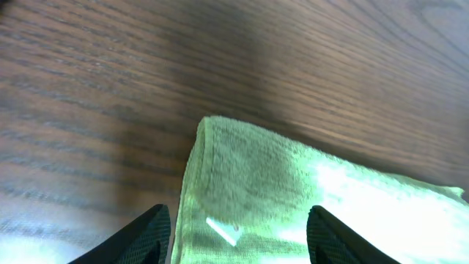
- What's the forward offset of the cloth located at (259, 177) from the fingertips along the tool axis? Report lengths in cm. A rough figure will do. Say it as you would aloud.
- five centimetres
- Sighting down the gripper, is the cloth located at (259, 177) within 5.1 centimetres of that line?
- yes
